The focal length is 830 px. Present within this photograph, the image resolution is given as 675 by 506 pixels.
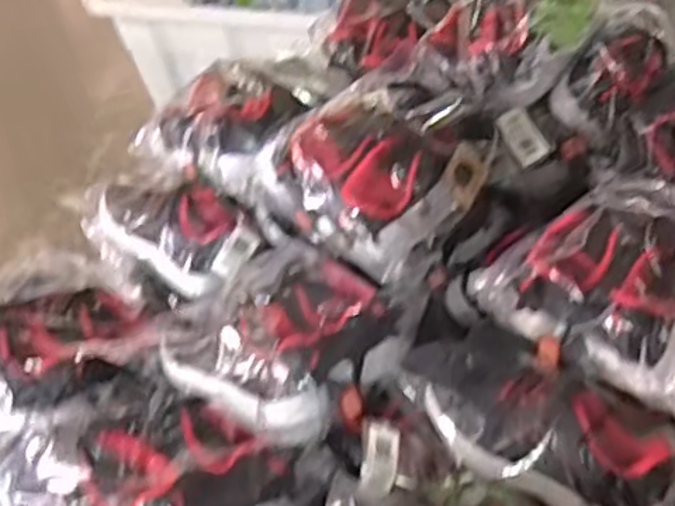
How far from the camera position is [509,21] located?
779 mm

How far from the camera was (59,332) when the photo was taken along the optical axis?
733 millimetres

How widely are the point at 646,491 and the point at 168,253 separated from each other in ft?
1.537

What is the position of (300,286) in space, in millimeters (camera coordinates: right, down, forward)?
(-31, 27, 682)

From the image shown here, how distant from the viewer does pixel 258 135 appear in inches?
31.48

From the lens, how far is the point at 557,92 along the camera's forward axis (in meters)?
0.777

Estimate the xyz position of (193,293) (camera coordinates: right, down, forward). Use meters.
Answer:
(-0.136, 0.038, 0.786)

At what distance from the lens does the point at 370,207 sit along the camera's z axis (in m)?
0.680

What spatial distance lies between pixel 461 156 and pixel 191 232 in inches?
10.46

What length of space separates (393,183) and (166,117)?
27.7cm

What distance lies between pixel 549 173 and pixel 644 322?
27.0cm

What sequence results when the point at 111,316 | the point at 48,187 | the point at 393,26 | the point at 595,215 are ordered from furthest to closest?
the point at 48,187
the point at 393,26
the point at 111,316
the point at 595,215

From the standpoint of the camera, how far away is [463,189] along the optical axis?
71.2cm

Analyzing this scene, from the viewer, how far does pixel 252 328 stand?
64.0cm

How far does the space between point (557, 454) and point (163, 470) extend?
0.282 metres

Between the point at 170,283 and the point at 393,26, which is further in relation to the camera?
the point at 393,26

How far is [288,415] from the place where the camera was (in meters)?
0.612

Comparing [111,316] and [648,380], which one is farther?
[111,316]

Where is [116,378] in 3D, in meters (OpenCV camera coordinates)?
(-0.190, 0.108, 0.718)

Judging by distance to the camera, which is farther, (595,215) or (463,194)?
(463,194)

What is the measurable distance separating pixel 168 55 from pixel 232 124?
1087 mm

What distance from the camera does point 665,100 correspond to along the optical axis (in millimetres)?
764

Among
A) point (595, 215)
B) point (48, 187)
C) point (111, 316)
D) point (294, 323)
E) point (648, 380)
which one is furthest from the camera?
point (48, 187)
